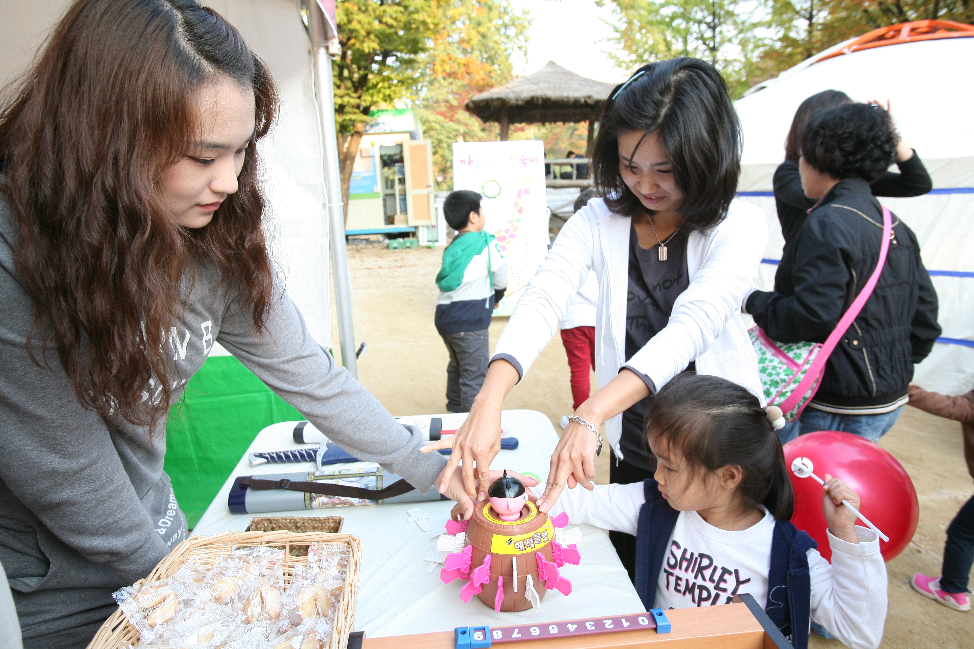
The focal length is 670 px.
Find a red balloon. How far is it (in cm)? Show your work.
Location: (862, 480)
Edge pixels: (785, 445), (916, 526)
Size in the image = √((916 − 785)² + (526 − 445)²) = 154 px
Real size ≈ 29.7 cm
Depth = focal length × real size ÷ size in the image = 670 × 29.7 ÷ 154 = 129.2 cm
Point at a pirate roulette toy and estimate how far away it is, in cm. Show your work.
Location: (509, 550)
Edge pixels: (437, 546), (576, 547)
Size in the image = √((576 − 437)² + (547 − 546)²) = 139 px
Real size ≈ 18.3 cm
Depth = focal length × real size ÷ size in the image = 670 × 18.3 ÷ 139 = 88.2 cm
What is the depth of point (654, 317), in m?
1.114
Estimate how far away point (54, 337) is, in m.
0.716
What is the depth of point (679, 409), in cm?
100.4
